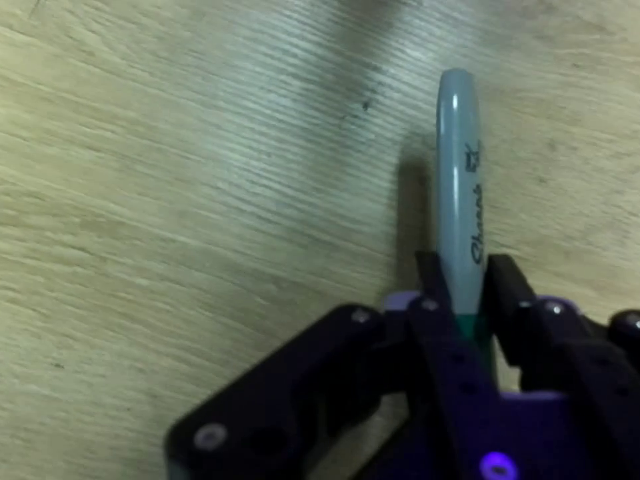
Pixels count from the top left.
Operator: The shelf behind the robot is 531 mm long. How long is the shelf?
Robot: 531 mm
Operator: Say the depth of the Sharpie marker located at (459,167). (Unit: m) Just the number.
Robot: 0.166
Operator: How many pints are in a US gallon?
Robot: 8 pints
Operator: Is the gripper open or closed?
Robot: Closed around an object
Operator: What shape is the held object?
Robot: Long, thin cylinder
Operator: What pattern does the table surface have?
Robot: Wood grain
